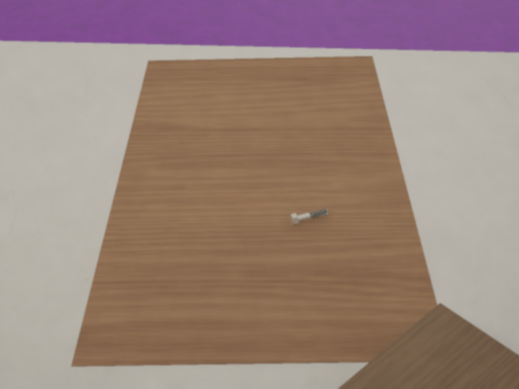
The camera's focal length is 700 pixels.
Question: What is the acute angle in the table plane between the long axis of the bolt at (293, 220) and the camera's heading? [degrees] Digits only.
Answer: 72

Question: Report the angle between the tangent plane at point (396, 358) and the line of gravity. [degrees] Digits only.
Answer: 90

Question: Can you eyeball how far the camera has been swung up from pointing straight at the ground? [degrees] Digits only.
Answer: 51

